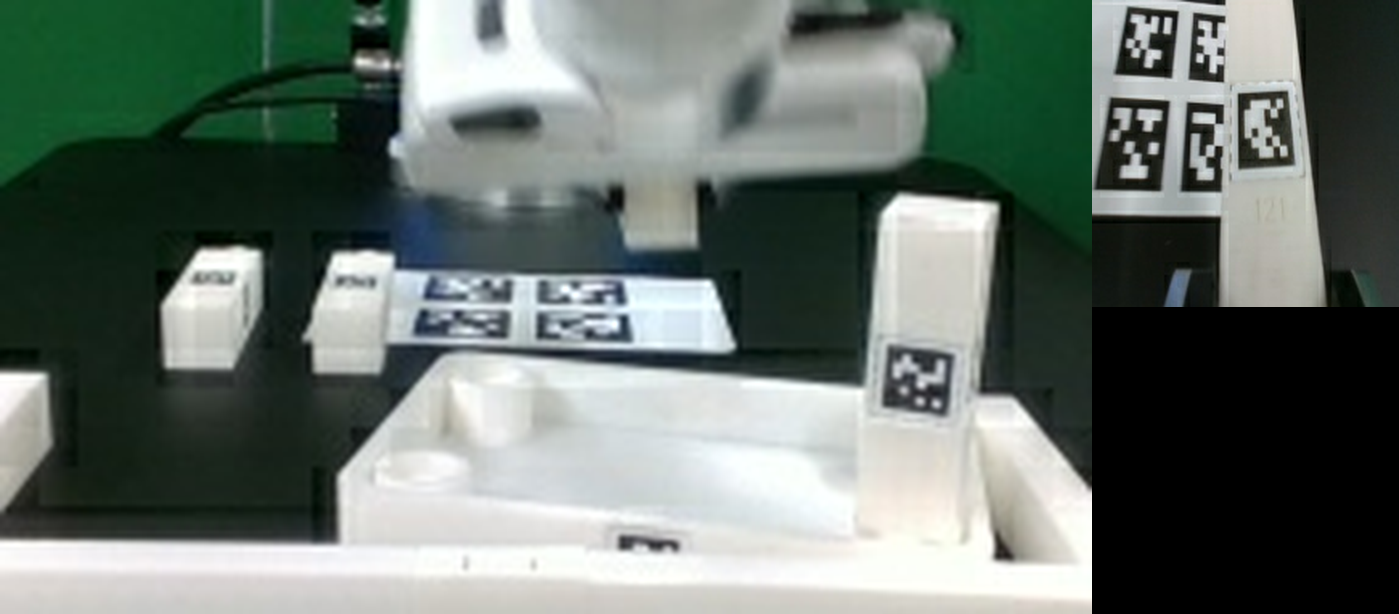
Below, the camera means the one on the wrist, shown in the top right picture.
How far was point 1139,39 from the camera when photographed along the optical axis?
0.770ft

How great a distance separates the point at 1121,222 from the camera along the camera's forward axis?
0.183 metres

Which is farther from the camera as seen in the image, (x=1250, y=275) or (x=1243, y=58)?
(x=1243, y=58)

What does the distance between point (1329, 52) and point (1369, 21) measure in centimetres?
5.6

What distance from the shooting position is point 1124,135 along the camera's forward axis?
0.204 meters

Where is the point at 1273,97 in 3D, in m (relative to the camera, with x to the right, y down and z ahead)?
(0.010, -0.012, 0.095)

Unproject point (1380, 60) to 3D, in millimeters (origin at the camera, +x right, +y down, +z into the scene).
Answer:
(133, -52, 246)

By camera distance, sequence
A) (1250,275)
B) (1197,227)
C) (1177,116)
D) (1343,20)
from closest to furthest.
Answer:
(1250,275) < (1197,227) < (1177,116) < (1343,20)

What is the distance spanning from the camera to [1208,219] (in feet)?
0.614

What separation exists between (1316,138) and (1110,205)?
16.1 cm

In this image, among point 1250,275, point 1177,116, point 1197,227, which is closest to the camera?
point 1250,275

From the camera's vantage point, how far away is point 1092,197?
0.187 meters

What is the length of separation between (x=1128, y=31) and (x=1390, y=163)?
0.240 metres

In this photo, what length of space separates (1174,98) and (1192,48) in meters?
0.035

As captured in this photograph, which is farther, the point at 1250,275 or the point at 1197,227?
the point at 1197,227

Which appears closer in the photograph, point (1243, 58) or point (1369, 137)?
point (1243, 58)

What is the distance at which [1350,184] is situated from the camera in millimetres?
202

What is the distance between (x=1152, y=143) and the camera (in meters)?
0.203

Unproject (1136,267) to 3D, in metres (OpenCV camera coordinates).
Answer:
(-0.073, 0.043, 0.174)

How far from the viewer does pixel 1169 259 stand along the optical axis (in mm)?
177

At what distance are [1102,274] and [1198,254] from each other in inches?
2.46

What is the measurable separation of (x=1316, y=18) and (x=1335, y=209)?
12.2 cm

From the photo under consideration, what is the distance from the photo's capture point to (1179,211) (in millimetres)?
188
